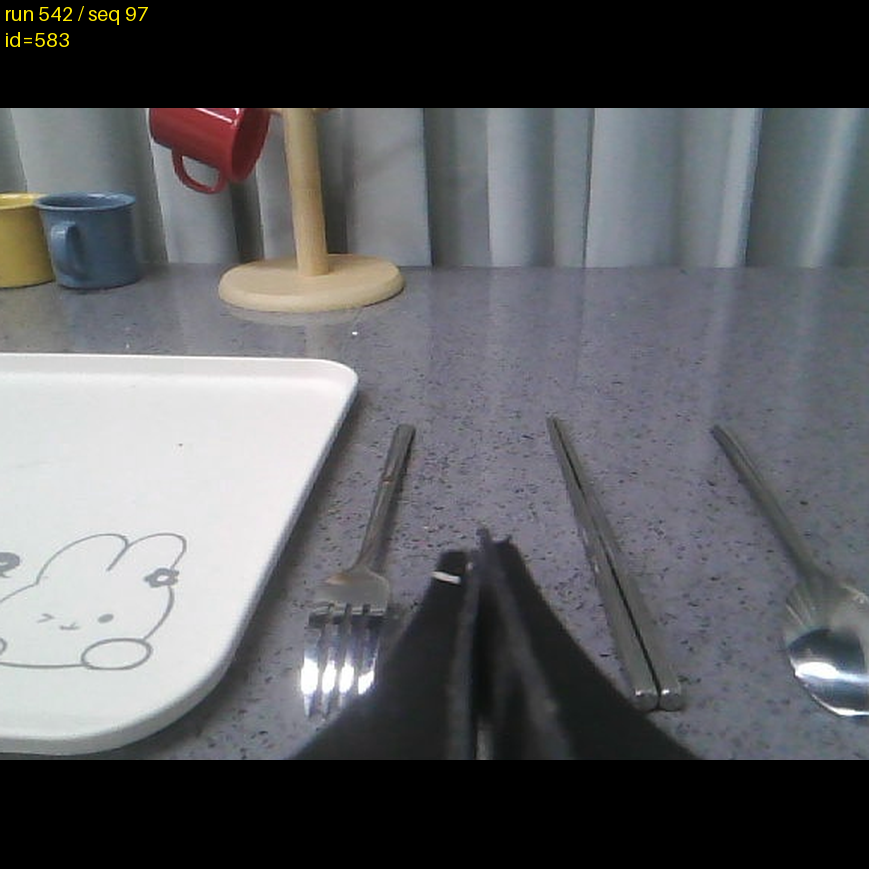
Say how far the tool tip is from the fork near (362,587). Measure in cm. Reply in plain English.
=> Distance is 13.2cm.
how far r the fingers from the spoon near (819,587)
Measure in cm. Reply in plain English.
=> I'd put it at 18.8cm.
